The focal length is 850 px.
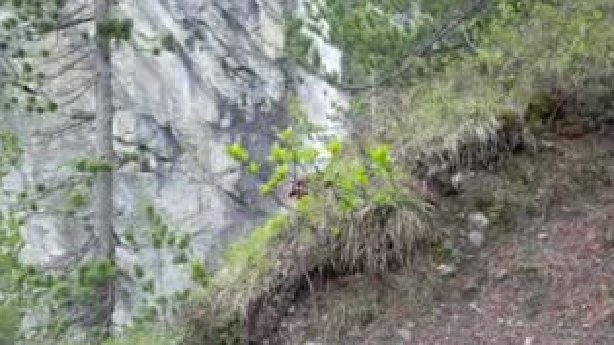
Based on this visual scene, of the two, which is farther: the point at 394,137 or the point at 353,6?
the point at 353,6

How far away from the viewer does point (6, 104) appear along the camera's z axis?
1190 cm

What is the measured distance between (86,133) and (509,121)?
25.5m

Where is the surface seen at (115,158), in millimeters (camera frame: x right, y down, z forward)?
(-2885, -206, 12756)

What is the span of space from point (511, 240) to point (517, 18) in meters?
2.26

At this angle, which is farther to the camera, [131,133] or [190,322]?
[131,133]

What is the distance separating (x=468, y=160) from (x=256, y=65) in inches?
1051

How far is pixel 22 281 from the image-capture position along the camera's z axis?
11.6m

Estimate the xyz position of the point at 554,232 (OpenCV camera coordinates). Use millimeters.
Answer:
(1393, 341, 4854)

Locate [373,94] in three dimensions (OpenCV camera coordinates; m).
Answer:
(0.52, -0.62, 6.74)

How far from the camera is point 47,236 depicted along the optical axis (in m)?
29.8

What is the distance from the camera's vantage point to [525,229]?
4.95 meters

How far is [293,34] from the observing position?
10725mm

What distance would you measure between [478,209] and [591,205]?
0.63 m

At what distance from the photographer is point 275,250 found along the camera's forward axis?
5001mm

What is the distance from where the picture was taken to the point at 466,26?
289 inches

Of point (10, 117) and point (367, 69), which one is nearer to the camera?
point (367, 69)

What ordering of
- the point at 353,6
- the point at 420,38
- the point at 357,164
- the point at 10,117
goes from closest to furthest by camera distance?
the point at 357,164
the point at 420,38
the point at 353,6
the point at 10,117

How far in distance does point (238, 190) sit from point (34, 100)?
1742 centimetres

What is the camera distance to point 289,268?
16.1 ft

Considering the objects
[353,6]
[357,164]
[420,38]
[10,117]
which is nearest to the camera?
[357,164]

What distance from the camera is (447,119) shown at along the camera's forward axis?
5.40m

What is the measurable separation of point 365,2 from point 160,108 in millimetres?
22765
